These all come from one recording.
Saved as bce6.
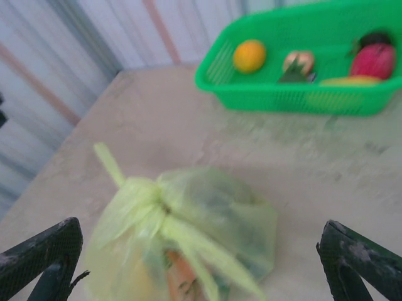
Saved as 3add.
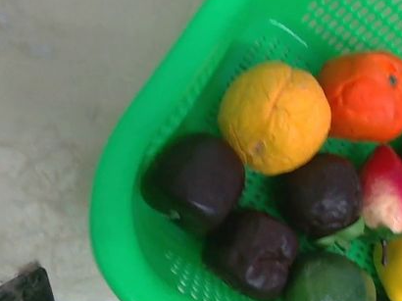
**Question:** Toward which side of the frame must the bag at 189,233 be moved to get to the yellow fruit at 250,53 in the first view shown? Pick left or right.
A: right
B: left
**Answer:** A

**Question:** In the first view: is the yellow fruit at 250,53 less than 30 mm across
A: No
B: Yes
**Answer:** A

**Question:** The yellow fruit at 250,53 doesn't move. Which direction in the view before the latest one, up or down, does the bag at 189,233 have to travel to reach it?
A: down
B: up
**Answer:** B

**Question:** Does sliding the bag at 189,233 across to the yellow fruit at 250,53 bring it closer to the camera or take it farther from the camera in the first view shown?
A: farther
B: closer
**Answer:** A

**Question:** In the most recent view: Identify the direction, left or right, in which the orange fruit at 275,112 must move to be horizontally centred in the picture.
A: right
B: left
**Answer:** B

